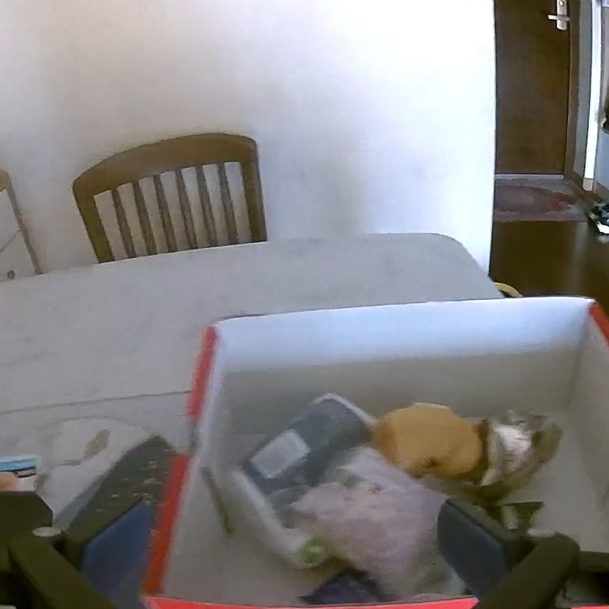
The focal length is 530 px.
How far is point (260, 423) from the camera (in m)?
0.41
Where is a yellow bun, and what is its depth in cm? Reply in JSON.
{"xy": [420, 440], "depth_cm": 30.9}
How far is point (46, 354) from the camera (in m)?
0.56
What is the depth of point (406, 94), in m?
1.12
